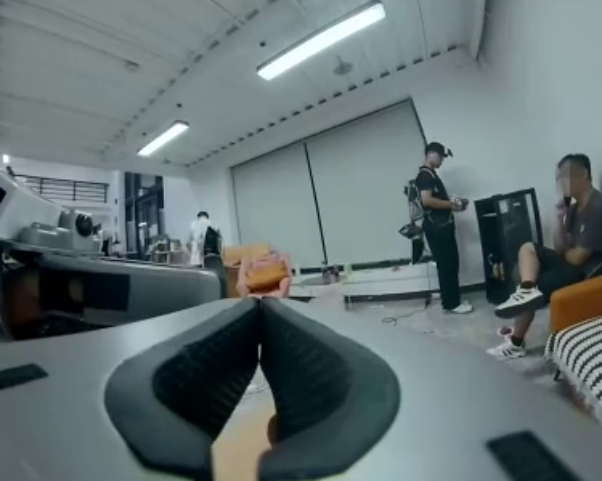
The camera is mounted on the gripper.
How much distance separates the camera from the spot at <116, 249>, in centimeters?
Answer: Approximately 588.1 cm
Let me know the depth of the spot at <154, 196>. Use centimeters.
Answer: Approximately 498.6 cm
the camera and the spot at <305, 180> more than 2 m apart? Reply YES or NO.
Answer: YES
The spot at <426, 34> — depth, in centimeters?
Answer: Approximately 208.7 cm
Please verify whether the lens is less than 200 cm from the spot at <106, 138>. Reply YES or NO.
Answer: NO
